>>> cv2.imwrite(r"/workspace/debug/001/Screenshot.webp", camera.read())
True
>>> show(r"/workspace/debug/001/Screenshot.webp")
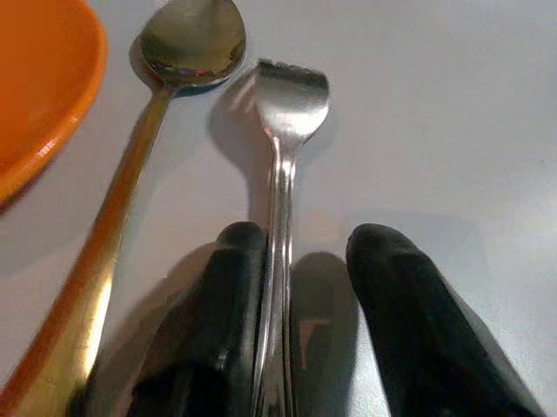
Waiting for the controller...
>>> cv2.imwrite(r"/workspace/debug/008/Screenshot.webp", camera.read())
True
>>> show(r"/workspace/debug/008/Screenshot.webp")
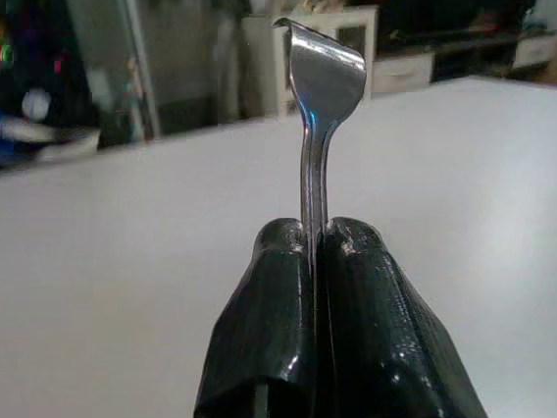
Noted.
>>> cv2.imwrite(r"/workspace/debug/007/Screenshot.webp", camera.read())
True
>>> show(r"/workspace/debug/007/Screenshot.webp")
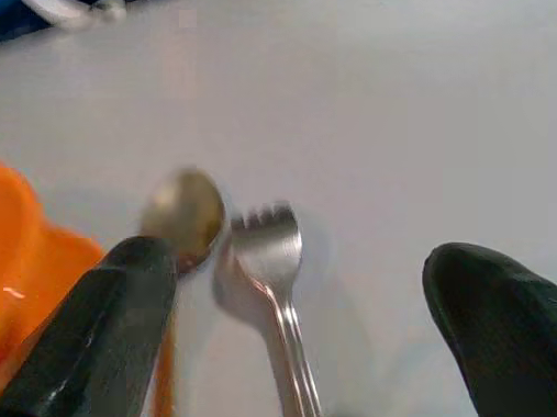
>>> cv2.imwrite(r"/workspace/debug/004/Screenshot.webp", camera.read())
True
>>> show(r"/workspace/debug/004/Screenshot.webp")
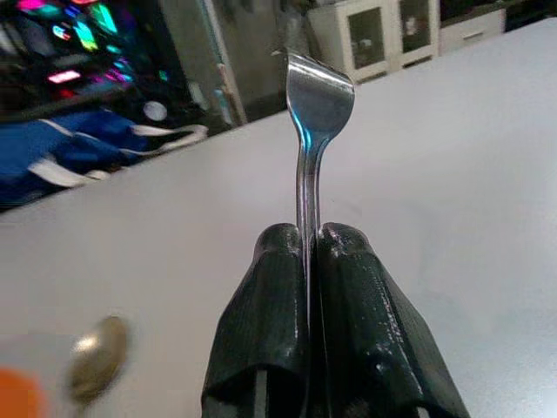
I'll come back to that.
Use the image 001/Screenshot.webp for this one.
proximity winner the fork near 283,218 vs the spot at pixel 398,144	the fork near 283,218
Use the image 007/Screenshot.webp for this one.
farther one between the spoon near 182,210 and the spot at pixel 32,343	the spoon near 182,210
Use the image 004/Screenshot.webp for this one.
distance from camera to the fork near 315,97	12 centimetres
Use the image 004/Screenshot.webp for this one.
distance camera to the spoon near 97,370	24 centimetres
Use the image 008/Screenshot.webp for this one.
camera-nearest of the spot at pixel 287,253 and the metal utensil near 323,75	the spot at pixel 287,253
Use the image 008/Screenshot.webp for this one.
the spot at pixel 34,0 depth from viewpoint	97 centimetres
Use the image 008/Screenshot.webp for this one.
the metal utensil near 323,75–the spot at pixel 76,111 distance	99 centimetres
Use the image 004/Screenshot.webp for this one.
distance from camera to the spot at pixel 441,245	27 centimetres
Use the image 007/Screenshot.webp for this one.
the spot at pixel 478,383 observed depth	8 centimetres
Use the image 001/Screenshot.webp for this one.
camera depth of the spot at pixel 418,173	14 centimetres
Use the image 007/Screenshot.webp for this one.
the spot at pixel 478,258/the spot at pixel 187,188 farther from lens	the spot at pixel 187,188
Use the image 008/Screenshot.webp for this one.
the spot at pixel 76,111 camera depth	95 centimetres
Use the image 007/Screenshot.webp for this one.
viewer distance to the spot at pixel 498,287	8 centimetres
